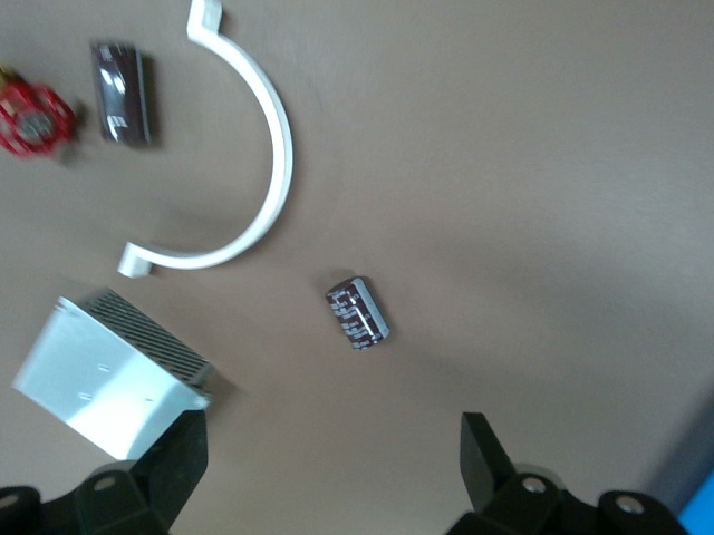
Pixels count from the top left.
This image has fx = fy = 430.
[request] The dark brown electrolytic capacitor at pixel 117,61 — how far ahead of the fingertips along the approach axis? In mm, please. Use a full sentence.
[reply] Along the gripper's pointing direction, the dark brown electrolytic capacitor at pixel 117,61 lies ahead of the fingertips by 133 millimeters.
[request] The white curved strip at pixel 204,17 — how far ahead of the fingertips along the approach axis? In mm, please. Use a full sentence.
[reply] Along the gripper's pointing direction, the white curved strip at pixel 204,17 lies ahead of the fingertips by 123 millimeters.
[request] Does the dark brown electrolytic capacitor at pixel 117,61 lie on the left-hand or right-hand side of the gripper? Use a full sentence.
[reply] The lateral correction needed for the dark brown electrolytic capacitor at pixel 117,61 is to the left.
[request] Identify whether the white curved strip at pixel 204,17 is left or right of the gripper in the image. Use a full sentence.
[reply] With the gripper as reference, the white curved strip at pixel 204,17 sits to the left.
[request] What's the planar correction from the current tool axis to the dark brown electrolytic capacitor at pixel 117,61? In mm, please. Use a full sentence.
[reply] The alignment correction needed for the dark brown electrolytic capacitor at pixel 117,61 in the gripper's frame is 149 millimeters to the left and 189 millimeters up.
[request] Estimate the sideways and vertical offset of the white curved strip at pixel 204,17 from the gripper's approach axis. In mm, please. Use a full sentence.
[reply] The alignment correction needed for the white curved strip at pixel 204,17 in the end effector's frame is 87 millimeters to the left and 212 millimeters up.
